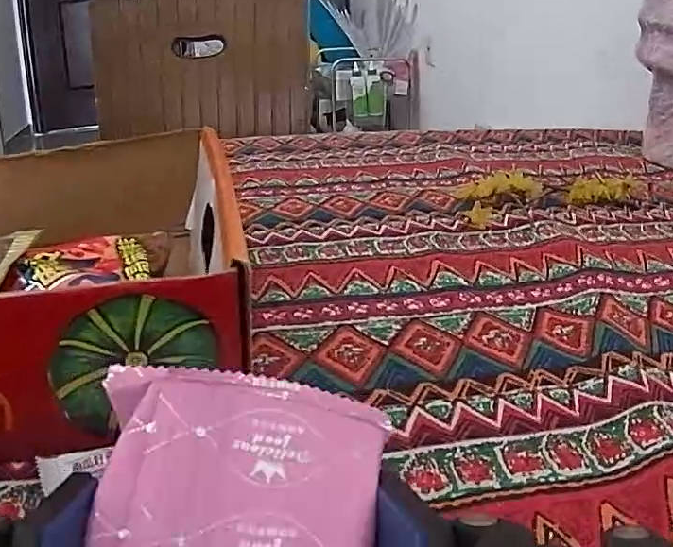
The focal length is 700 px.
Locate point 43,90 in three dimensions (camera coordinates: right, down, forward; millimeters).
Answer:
(-1982, -1303, 4458)

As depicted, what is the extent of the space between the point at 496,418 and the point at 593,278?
148 millimetres

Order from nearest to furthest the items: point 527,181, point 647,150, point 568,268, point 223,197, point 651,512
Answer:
point 651,512 → point 223,197 → point 568,268 → point 527,181 → point 647,150

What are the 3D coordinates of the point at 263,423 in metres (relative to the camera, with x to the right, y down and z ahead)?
(-0.013, 0.028, 0.127)

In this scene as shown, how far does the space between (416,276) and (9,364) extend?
234mm

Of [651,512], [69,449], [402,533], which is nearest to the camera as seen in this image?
[402,533]

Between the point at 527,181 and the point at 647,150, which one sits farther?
the point at 647,150

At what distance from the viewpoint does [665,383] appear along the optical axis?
0.927 feet

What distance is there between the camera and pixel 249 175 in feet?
1.91

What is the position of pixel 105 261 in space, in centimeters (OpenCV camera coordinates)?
(-11.2, -0.7, 32.9)

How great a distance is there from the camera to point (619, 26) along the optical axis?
985mm

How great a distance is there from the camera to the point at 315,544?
113 mm

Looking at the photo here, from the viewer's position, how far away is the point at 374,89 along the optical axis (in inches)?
76.61

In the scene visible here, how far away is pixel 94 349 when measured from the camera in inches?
8.56

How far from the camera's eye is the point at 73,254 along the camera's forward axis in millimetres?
339

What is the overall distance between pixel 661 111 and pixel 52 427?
620mm

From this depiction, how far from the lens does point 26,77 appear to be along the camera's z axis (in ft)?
14.27

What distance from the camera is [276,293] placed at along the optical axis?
369 millimetres

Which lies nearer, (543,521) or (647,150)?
(543,521)

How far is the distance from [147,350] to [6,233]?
0.24 meters

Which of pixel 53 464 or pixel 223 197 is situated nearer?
pixel 53 464

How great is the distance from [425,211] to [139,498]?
1.302ft

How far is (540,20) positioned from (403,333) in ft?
3.64
